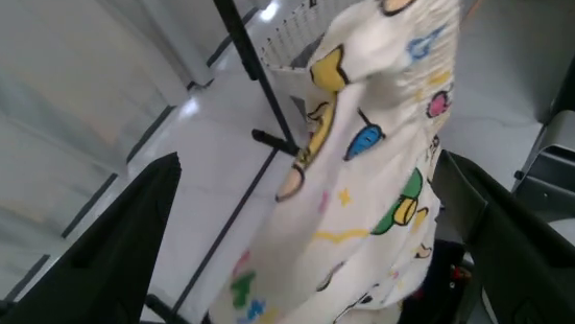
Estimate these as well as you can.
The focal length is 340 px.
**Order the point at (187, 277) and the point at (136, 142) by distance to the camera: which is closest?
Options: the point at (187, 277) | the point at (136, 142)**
the point at (187, 277)

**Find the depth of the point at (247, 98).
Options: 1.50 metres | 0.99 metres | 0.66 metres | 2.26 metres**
1.50 metres

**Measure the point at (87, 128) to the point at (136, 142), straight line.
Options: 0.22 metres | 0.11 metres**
0.22 metres

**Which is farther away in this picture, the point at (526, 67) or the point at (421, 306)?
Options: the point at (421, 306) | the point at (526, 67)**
the point at (526, 67)

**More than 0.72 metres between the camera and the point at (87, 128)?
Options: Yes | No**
Yes

